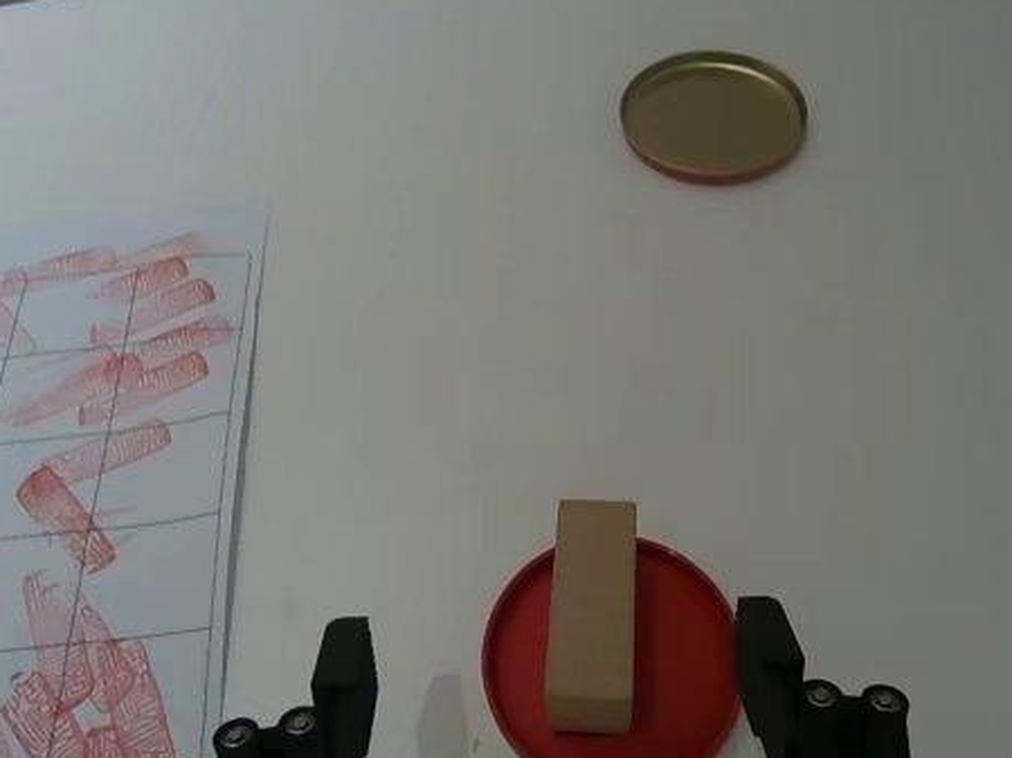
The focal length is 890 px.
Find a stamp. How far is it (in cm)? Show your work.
Location: (594, 617)
Edge pixels: (588, 731), (595, 500)
Apparent size = sqrt((595 - 588)**2 + (731 - 500)**2) = 231 px
Actual size ~ 5.2 cm
Distance from the camera = focal length * actual size / apparent size = 890 * 5.2 / 231 = 20.0 cm
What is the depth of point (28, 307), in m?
0.30
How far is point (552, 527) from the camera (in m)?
0.24
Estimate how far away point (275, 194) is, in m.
0.32
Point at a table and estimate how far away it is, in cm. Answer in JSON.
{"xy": [983, 432], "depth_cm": 24.9}
